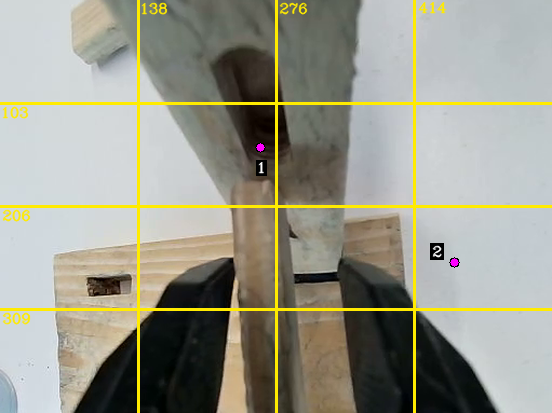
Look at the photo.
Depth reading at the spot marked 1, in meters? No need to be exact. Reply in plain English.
About 0.07 m from the camera.
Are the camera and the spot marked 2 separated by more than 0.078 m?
Yes.
